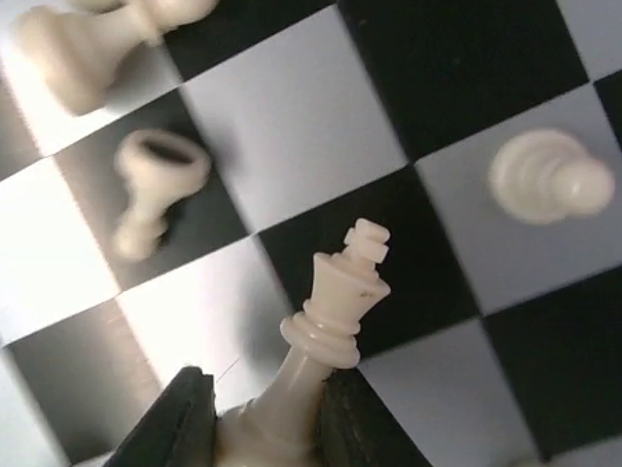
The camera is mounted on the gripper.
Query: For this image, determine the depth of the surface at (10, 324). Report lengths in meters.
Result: Approx. 0.113 meters
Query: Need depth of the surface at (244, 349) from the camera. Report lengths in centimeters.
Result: Approx. 11.0 centimeters
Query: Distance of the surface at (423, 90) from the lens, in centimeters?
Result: Approx. 9.6 centimeters
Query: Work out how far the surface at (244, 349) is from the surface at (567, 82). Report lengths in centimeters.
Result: Approx. 7.7 centimeters
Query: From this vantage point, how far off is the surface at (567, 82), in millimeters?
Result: Approx. 94 millimeters
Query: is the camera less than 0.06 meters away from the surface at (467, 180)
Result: Nope
